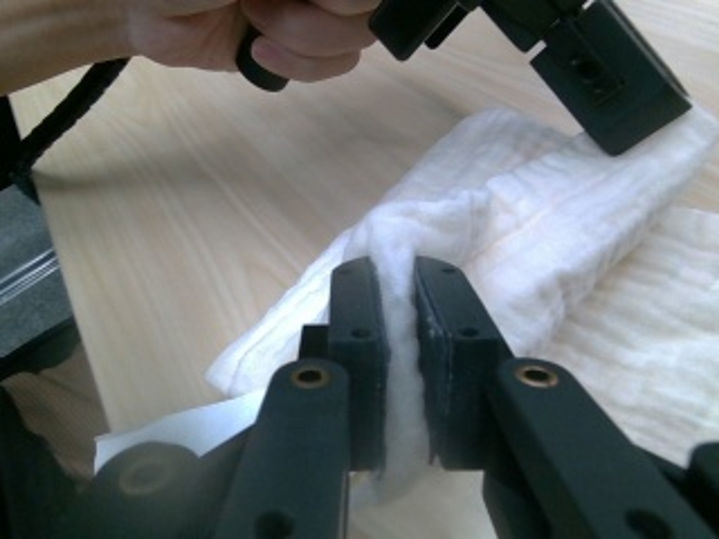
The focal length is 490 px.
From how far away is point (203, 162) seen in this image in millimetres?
251

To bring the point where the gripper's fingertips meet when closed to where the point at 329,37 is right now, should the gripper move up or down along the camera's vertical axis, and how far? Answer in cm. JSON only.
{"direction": "up", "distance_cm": 8.5}

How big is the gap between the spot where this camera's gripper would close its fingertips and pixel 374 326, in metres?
0.032

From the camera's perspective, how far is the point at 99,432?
10.43 inches

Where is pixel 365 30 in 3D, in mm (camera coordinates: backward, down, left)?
(-166, -82, -2)

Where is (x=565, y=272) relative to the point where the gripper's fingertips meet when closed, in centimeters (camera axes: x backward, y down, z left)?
(-1.8, -0.6, -4.8)

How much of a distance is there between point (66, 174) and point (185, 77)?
9.6 centimetres

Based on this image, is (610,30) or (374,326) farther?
(610,30)

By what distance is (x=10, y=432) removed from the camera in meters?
0.258

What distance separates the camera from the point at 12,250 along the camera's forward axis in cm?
137.1

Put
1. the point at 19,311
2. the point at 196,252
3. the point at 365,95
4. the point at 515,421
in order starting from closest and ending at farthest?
the point at 515,421 → the point at 196,252 → the point at 365,95 → the point at 19,311

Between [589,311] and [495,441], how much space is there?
3.88 inches

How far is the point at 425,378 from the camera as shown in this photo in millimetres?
87

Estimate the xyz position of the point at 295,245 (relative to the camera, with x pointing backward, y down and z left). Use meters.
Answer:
(-0.202, -0.010, 0.027)

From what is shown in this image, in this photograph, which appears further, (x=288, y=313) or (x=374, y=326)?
(x=288, y=313)

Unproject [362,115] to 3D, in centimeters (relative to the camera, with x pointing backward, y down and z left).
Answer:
(-24.5, -7.7, -0.2)

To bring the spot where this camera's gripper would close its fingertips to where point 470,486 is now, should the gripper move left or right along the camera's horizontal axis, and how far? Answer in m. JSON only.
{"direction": "right", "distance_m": 0.024}

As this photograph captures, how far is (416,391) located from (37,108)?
36.6cm

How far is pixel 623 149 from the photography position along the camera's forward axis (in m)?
0.144

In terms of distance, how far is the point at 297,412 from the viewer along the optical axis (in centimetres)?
6.1

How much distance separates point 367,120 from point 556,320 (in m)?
0.147

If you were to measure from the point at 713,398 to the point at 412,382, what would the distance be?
0.099 meters

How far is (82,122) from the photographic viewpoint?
0.308 meters

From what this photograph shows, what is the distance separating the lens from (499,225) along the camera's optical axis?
148 mm

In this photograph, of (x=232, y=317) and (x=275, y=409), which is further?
(x=232, y=317)

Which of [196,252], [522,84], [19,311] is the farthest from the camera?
[19,311]

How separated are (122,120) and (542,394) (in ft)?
1.011
